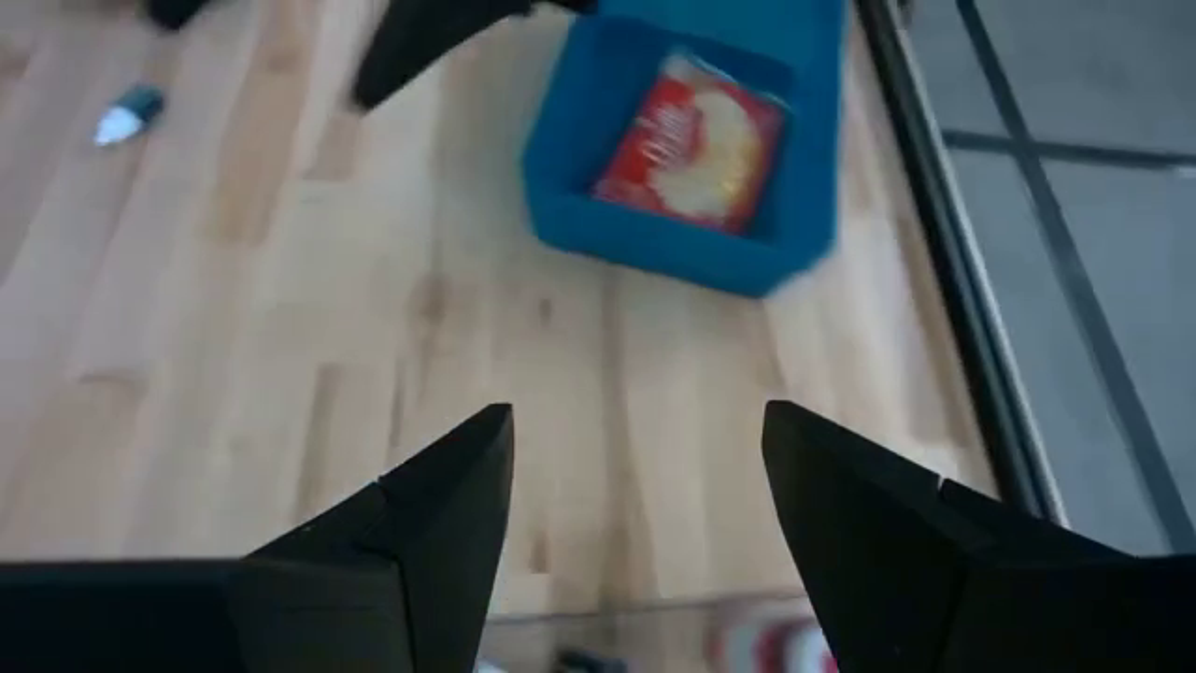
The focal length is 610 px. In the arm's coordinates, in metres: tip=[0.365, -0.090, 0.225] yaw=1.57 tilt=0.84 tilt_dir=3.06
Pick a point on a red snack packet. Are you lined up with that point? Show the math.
Red snack packet: pixel (690, 139)
Going straight down, the gripper lands at: (572, 573)
Gap right in the image ≈ 0.073 m
Gap up in the image ≈ 0.279 m
Image right, in the arm's axes = (cos(yaw), sin(yaw)) = (cos(1.57), sin(1.57)) = (0.001, 1.000)
Image up, in the arm's axes = (-sin(yaw), cos(yaw)) = (-1.000, 0.001)
Move = gap right × image right + gap up × image up = 0.073 × (0.001, 1.000) + 0.279 × (-1.000, 0.001) = (-0.279, 0.073) m
Goal = tip + move = (0.365, -0.090) + (-0.279, 0.073) = (0.086, -0.017) m
Length of the move = √((-0.279)² + 0.073²) = 0.288 m
Lined up (within 0.02 m)? 0.288 ≥ 0.02, so no
